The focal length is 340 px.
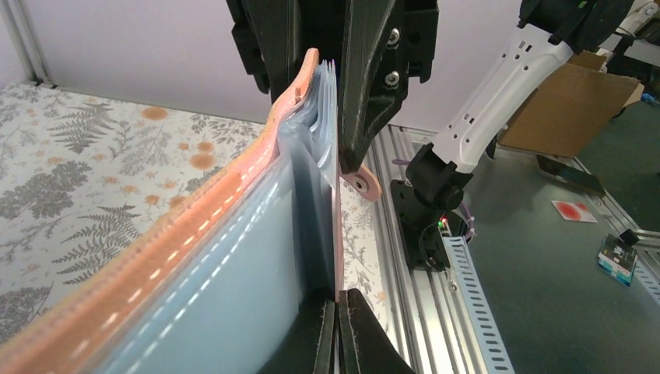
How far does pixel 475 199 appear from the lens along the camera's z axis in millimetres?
684

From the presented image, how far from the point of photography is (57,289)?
39.2 centimetres

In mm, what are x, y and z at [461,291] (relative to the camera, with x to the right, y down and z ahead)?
(198, 160, 512)

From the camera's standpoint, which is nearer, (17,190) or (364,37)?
(364,37)

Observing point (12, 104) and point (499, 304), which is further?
point (12, 104)

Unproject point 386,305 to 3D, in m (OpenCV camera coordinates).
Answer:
(0.077, 0.167, 0.473)

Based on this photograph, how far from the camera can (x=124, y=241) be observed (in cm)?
45.5

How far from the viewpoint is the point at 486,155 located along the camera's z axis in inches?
32.41

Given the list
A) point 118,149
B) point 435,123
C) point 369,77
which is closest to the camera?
point 369,77

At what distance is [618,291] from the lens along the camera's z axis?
0.58m

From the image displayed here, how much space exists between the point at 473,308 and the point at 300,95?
48.8 centimetres

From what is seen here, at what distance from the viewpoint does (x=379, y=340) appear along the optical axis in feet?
0.21

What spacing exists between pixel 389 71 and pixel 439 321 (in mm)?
412

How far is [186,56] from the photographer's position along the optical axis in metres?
0.70

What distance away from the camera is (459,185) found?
0.49 m

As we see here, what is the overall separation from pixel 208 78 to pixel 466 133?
1.824 ft

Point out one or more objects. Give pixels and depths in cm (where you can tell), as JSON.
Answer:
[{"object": "cardboard box", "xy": [568, 101], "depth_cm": 79.1}, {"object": "holder", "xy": [233, 257]}]

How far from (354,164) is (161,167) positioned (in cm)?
53.5
